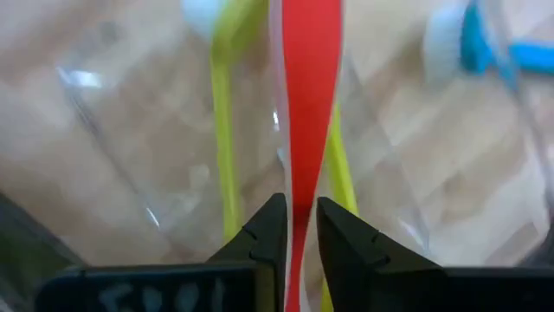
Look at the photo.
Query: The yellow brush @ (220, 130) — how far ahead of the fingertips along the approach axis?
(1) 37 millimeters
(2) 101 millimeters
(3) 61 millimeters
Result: 3
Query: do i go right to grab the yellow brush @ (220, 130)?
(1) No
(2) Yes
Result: 1
